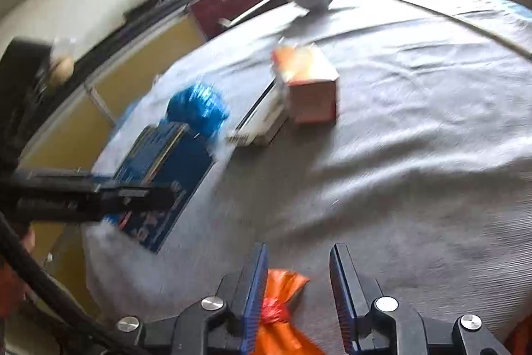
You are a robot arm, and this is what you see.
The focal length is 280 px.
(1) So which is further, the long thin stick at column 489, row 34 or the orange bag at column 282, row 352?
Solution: the long thin stick
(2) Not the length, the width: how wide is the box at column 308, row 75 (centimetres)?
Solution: 4.8 centimetres
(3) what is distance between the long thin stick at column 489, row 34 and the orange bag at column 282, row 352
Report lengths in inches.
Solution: 17.1 inches
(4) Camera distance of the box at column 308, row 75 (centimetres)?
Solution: 24.1 centimetres
